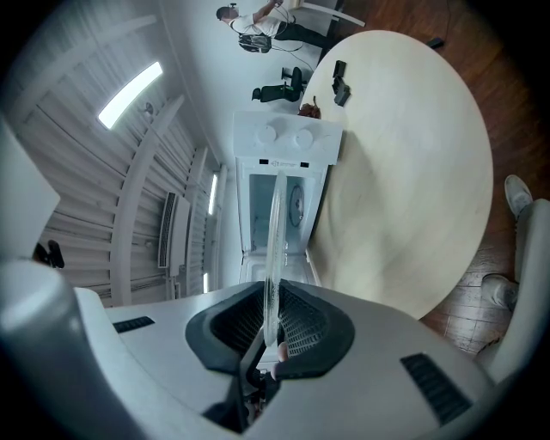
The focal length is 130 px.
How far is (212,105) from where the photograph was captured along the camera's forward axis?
2.080 metres

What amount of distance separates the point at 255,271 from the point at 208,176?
444.6 cm

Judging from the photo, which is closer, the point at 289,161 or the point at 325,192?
the point at 289,161

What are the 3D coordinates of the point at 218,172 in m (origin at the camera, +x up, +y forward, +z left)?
(1.692, 4.325, 1.983)

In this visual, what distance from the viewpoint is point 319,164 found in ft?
1.015

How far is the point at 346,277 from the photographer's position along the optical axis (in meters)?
0.256

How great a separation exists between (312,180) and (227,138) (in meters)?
3.683

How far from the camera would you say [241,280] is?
369 millimetres

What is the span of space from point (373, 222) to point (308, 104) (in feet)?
1.782

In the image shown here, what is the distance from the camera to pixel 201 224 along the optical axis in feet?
12.622

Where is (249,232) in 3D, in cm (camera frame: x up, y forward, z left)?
(-4.3, 41.3, 7.8)

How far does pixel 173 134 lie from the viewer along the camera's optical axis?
211.0cm

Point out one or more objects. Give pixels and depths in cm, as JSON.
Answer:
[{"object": "control panel", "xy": [288, 142], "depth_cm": 25.2}]

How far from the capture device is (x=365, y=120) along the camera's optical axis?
0.611ft

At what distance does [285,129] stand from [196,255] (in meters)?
4.300

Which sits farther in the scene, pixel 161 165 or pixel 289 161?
pixel 161 165

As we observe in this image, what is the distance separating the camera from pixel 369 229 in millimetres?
202
